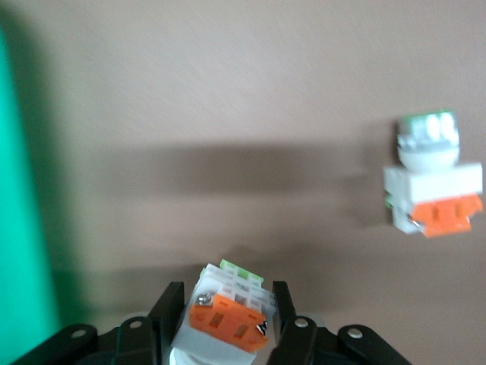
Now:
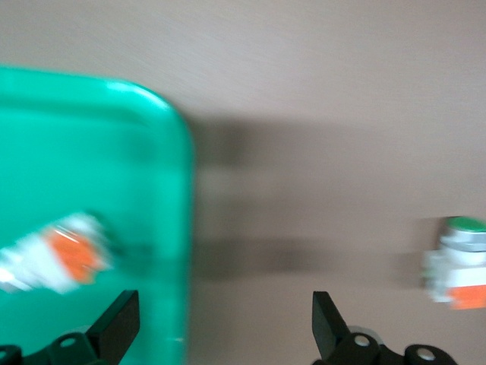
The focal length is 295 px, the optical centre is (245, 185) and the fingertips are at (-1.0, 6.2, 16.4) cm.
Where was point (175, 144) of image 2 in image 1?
out of view
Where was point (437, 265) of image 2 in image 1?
[398, 182]
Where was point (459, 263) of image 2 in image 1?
[423, 169]
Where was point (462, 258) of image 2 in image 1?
[425, 162]
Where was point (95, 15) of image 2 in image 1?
out of view
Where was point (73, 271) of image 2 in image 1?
out of view
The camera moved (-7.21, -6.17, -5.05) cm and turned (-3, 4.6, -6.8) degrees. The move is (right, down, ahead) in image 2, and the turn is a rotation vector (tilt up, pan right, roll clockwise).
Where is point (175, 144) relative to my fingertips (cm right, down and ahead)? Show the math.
Same point in image 1: out of view, so can't triangulate
Estimated depth ≈ 16.3 cm
Right of the camera = (x − centre x) × depth / focal length = (175 − 245) × 16.3 / 295 = -3.9 cm
Down from the camera = (y − centre y) × depth / focal length = (144 − 185) × 16.3 / 295 = -2.3 cm
From the fingertips = (right, down, depth) − fingertips = (-3.9, -2.3, 16.3) − (-1.0, 6.2, 16.4) = (-2.9, -8.5, -0.1) cm
Between the fingers? no
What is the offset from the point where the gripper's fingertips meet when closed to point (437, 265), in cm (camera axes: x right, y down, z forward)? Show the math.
Same point in image 1: (398, 182)
Lens distortion: small
Corrected for the turn = (398, 182) rotated by (3, -4.6, 6.8) degrees = (369, 183)
Parallax in y = 183 − 265 = -82 px
Pixels from centre = 183 − 185 = -2 px
Depth = (focal length × move down − pixels from centre × move ahead) / parallax = (295 × (-6.17) − (-2) × (-5.05)) / (-82) = (-1820.15 − 10.1) / (-82) = -1830.25 / (-82) = 22.3 cm
Right of the camera ≈ 14.7 cm
Down from the camera ≈ 6.1 cm
From the fingertips = (right, down, depth) − fingertips = (14.7, 6.1, 22.3) − (-1.0, 6.2, 16.4) = (15.7, -0.1, 5.9) cm
Between the fingers? no
